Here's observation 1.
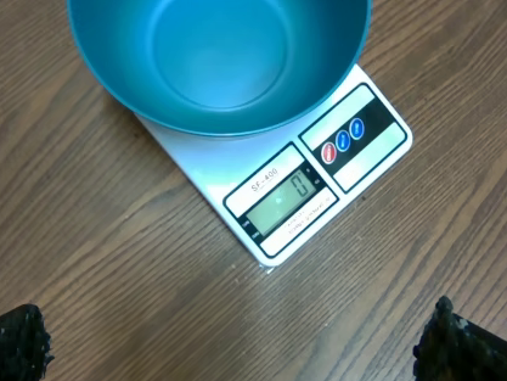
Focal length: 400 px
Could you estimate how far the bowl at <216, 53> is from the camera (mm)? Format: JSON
{"answer_mm": 274}
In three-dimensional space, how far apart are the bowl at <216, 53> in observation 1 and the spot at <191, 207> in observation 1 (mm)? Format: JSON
{"answer_mm": 112}
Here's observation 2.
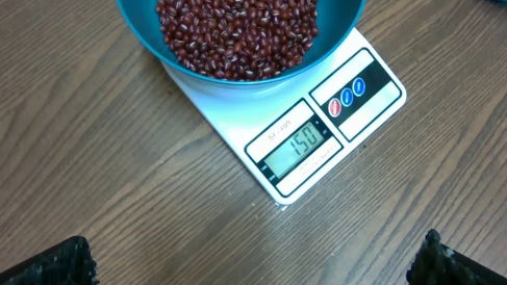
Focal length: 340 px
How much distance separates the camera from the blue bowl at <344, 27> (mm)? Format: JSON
{"answer_mm": 223}
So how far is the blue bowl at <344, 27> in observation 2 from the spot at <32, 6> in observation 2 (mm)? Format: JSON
{"answer_mm": 286}
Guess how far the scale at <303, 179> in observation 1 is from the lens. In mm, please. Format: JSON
{"answer_mm": 288}
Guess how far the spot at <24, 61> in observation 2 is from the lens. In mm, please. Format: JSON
{"answer_mm": 306}
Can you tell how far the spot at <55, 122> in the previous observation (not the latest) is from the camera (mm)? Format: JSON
{"answer_mm": 299}
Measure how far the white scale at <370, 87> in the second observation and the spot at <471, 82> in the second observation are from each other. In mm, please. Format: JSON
{"answer_mm": 108}
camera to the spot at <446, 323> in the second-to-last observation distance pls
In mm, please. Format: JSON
{"answer_mm": 91}
